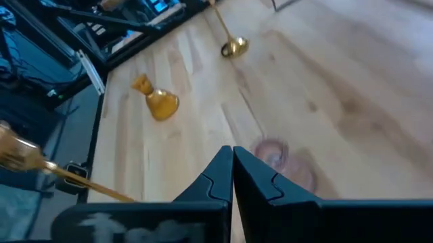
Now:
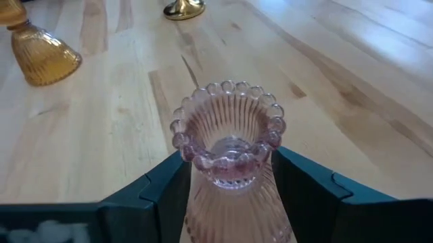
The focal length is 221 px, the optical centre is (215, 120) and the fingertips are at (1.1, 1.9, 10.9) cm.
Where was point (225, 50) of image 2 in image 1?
[266, 80]
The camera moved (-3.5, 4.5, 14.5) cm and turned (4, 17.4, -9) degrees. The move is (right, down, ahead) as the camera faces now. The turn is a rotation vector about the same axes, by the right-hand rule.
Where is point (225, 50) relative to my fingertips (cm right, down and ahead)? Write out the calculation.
Match in image 1: (266, 80)
Lens distortion: small
Corrected for the turn = (266, 80) rotated by (-4, -17.4, 9) degrees = (202, 100)
Disparity in y = 100 - 50 = 50 px
Pixels from centre = 100 - 120 = -20 px
Depth = (focal length × move down - pixels from centre × move ahead) / disparity = (221 × 4.5 - (-20) × 14.5) / 50 = (994.5 - (-290)) / 50 = 1284.5 / 50 = 25.7 cm
Right of the camera = (x - centre x) × depth / focal length = (225 - 215) × 25.7 / 221 = 1.2 cm
Down from the camera = (y - centre y) × depth / focal length = (50 - 120) × 25.7 / 221 = -8.1 cm
Offset = (right, down, depth) - fingertips = (1.2, -8.1, 25.7) - (1.1, 1.9, 10.9) = (0.1, -10.0, 14.8) cm
If I closed now, would that point be between the fingertips? no
